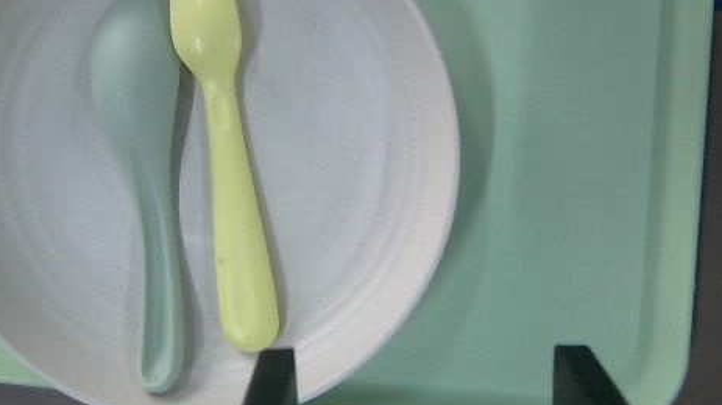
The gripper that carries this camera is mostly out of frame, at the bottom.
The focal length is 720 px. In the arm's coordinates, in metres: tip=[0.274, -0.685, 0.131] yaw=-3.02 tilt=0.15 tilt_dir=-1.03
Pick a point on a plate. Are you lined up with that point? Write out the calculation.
Plate: pixel (343, 83)
Where the gripper would land: (423, 296)
Offset right in the picture: about -0.029 m
Offset up in the picture: about 0.078 m
Picture right, in the arm's axes = (cos(yaw), sin(yaw)) = (cos(-3.02), sin(-3.02)) = (-0.993, -0.121)
Picture up, in the arm's axes = (-sin(yaw), cos(yaw)) = (0.121, -0.993)
Move = offset right * picture right + offset up * picture up = -0.029 * (-0.993, -0.121) + 0.078 * (0.121, -0.993) = (0.038, -0.074) m
Goal = tip + move = (0.274, -0.685) + (0.038, -0.074) = (0.312, -0.759) m
Distance to move = sqrt(0.038^2 + (-0.074)^2) = 0.083 m
Lined up (within 0.02 m)? 0.083 >= 0.02, so no
